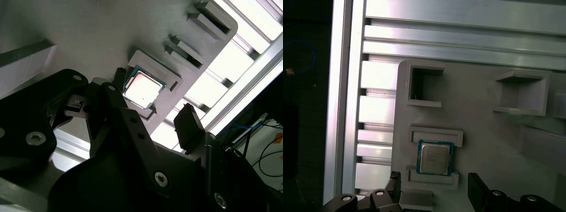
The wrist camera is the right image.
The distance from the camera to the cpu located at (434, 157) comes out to 0.183 metres.
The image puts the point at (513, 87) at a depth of 0.191 metres.
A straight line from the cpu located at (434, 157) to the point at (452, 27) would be 0.145 metres long.
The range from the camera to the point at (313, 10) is 1.021 metres.
